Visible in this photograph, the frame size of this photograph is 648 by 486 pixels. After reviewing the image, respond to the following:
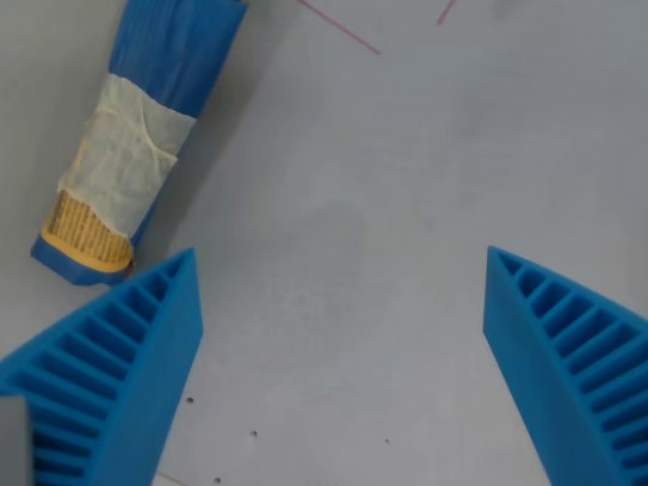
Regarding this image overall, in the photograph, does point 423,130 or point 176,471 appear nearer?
point 423,130

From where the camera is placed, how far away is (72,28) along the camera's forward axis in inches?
11.02

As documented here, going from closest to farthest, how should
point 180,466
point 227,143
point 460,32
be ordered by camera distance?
point 460,32, point 227,143, point 180,466

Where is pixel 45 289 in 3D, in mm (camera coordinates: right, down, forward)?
(-124, 21, 327)

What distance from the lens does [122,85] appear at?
0.845ft

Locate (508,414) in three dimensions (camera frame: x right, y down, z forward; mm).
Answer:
(90, 83, 347)

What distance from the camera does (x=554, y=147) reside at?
292 millimetres

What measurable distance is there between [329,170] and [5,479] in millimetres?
225

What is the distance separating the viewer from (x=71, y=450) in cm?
9.9

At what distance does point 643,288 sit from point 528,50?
120 mm

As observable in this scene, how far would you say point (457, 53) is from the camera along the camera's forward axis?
27.9cm

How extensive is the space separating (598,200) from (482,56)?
0.259ft

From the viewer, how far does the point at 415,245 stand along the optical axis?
0.312m

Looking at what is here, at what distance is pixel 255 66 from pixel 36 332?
16.2 cm

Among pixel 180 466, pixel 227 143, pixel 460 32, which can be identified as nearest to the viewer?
pixel 460 32

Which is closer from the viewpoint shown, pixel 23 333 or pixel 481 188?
pixel 481 188

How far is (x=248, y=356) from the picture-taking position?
0.338 meters

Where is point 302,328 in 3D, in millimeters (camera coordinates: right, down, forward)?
(-10, 40, 331)

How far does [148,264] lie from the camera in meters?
0.320

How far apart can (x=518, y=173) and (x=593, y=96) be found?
41 mm

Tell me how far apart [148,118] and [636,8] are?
0.602ft

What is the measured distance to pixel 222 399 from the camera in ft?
1.145

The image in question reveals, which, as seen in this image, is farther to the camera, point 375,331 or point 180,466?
point 180,466
